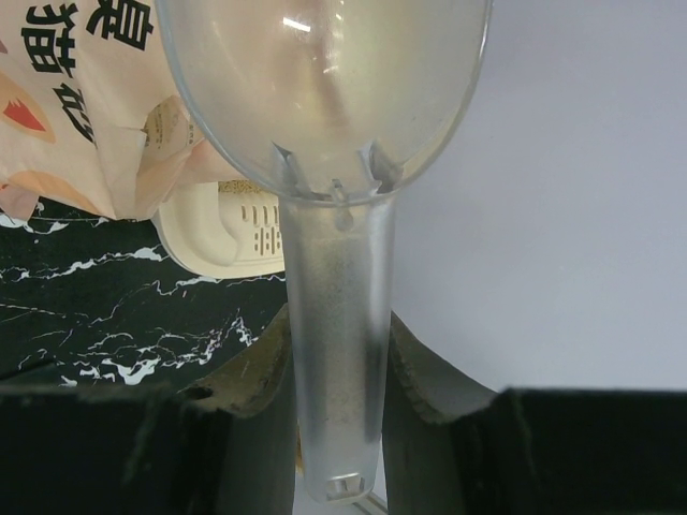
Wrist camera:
Report the depth difference of the point at (499, 249) with respect to the point at (329, 48). In metres, please. Number only.
0.450

Could you estimate how far the point at (498, 371) is from the camera (metres)? Number only.
0.550

please estimate depth for the point at (179, 456)
In metres, please. Number only.
0.044

Could you work out the distance between the point at (498, 371) and the point at (499, 249) (metres)? Number only.
0.162

